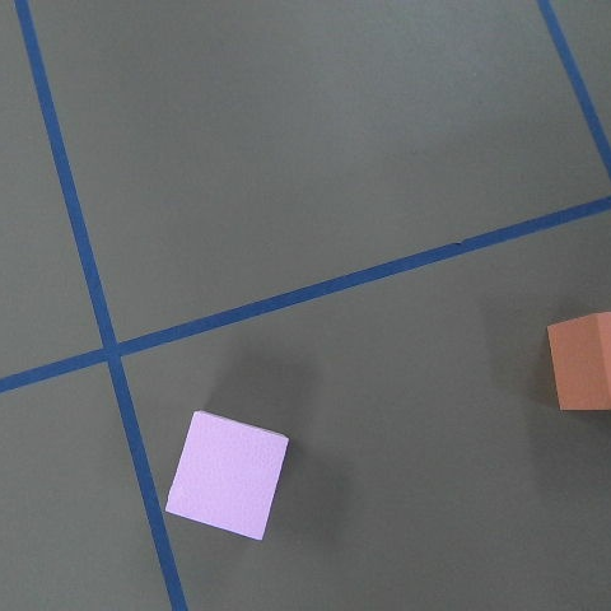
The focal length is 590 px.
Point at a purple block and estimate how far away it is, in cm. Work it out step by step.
Position in the image: (229, 467)
Opposite edges: (213, 524), (243, 425)
Apparent size = sqrt((243 - 213)^2 + (524 - 425)^2) = 103 px
True size ≈ 6.1 cm
Distance = focal length * true size / apparent size = 590 * 6.1 / 103 = 34.9 cm
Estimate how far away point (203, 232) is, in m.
0.444
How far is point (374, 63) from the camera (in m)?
0.466
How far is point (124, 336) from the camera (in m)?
0.431
